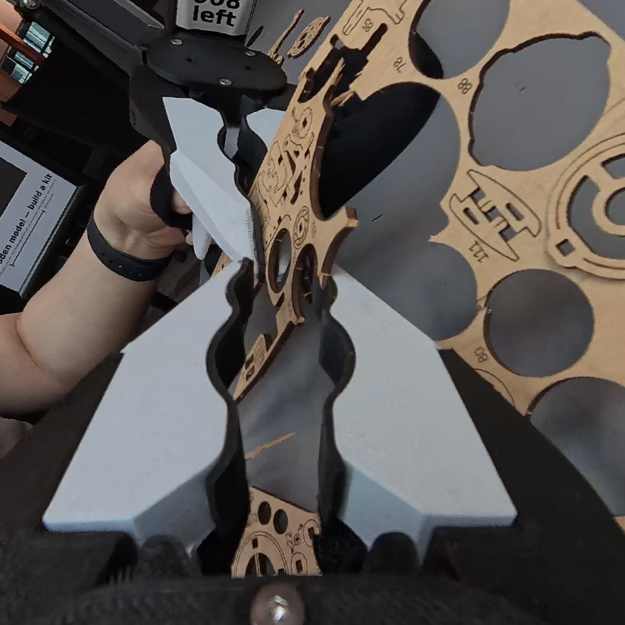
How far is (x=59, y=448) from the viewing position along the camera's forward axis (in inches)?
2.83

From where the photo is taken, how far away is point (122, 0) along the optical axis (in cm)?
51.7

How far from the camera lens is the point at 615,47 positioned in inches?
3.26

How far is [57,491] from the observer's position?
0.216ft

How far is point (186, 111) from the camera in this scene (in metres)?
0.198

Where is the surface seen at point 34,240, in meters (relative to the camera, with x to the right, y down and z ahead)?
(-0.440, -0.114, 0.674)

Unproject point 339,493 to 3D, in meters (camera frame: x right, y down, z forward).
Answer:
(0.004, 0.029, 0.074)

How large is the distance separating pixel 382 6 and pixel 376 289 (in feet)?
0.337

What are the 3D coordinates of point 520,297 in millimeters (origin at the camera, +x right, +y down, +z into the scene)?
(63, -5, 144)

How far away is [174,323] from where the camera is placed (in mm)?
101

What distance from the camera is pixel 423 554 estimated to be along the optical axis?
6.7 centimetres

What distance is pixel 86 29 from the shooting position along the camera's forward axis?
0.610 metres

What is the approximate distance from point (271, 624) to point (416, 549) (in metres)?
0.021

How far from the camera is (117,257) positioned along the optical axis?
0.311m

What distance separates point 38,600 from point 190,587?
0.019 meters
